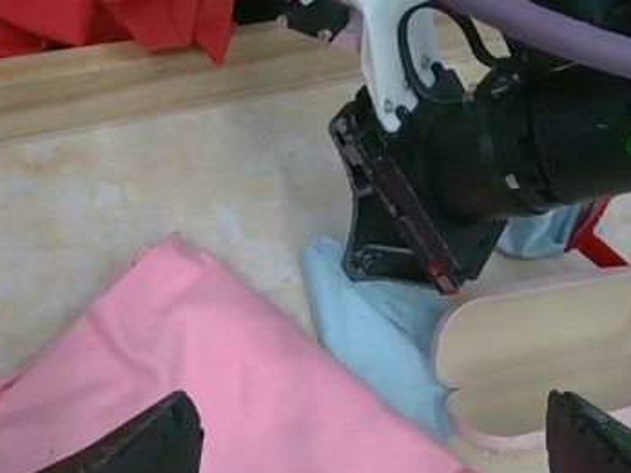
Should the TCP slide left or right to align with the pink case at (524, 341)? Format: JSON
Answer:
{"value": "right"}
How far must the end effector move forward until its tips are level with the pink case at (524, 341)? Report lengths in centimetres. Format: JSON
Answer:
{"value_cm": 18.9}
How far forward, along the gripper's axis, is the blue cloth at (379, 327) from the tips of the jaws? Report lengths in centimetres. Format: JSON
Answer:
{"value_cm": 18.1}
